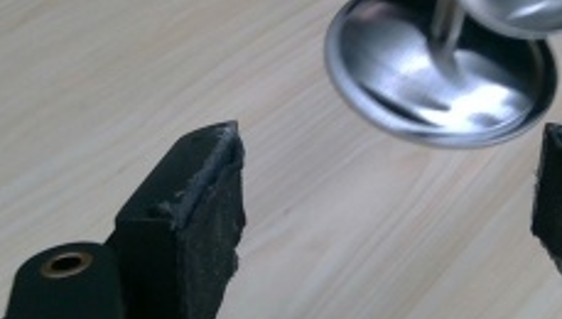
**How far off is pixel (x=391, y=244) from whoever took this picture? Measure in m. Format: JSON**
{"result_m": 0.264}

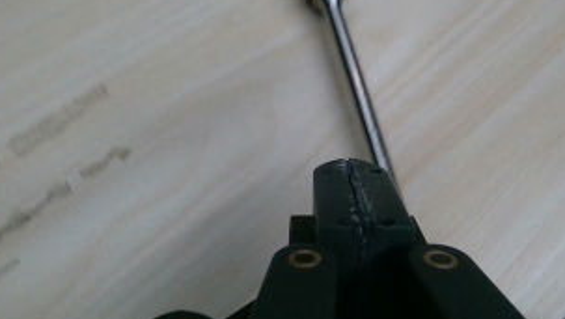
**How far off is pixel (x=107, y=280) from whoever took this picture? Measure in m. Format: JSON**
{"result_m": 0.140}

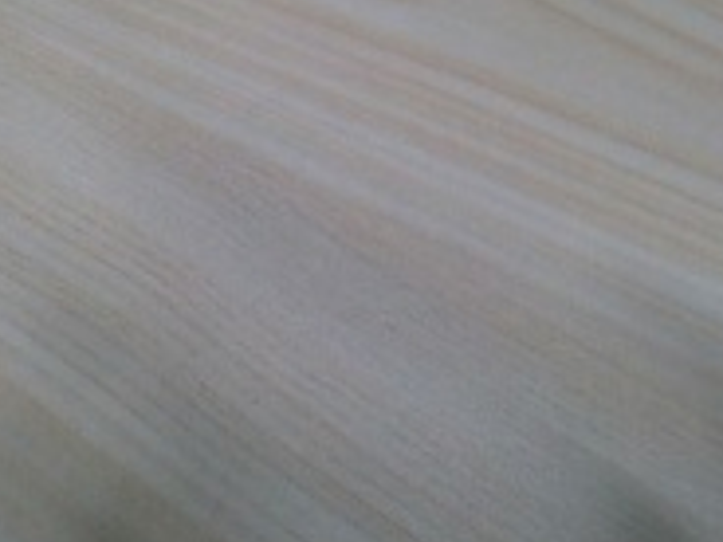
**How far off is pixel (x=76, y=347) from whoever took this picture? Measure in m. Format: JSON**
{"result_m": 0.123}

